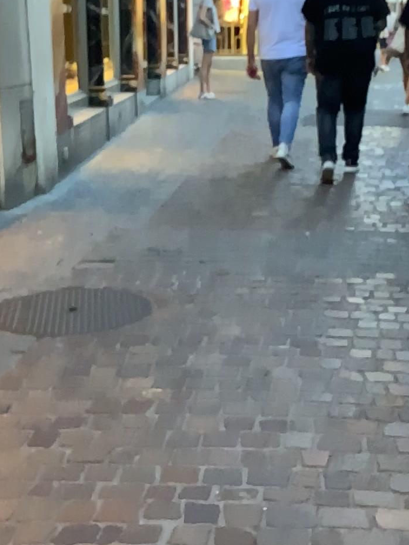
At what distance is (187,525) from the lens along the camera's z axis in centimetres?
235

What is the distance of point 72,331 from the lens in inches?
149

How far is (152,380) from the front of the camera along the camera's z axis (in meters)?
3.26

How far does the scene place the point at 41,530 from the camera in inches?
92.6

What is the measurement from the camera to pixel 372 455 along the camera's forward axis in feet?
8.87

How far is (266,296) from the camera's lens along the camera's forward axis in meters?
4.22

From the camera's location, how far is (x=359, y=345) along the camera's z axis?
140 inches

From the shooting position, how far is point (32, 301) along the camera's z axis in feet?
13.9
